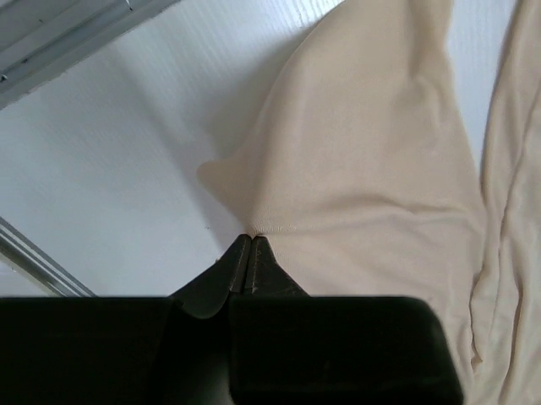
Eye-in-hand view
3D distance between the trousers at 363,169 and the metal rail at 68,42: 22.2 cm.
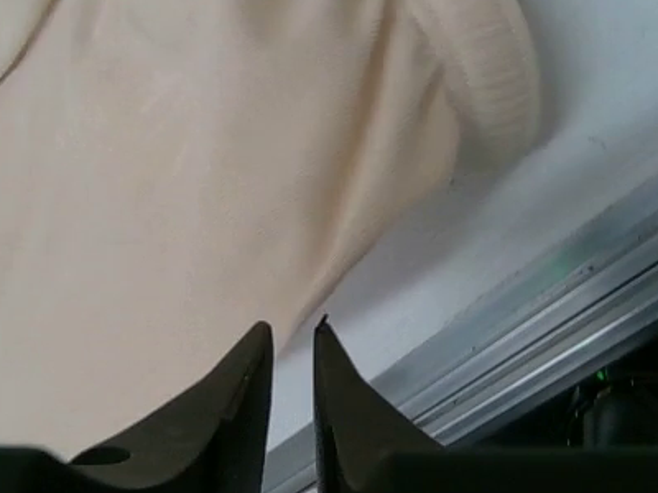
3D distance between the ribbed waistband at 482,41 and the trousers at 88,156: 17.6 cm.
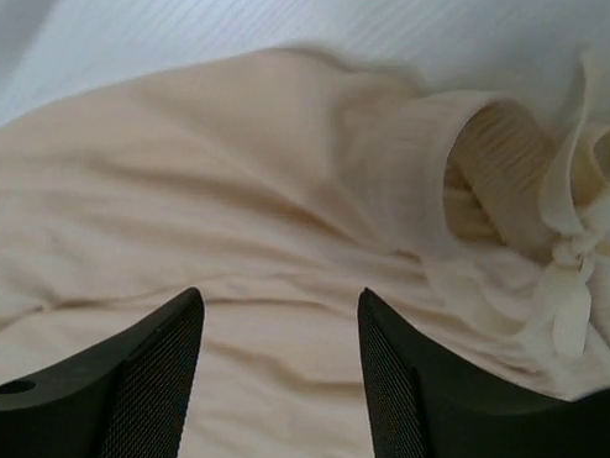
3D distance between the waist at 497,149 and the spot at 25,196: 24.3 cm.
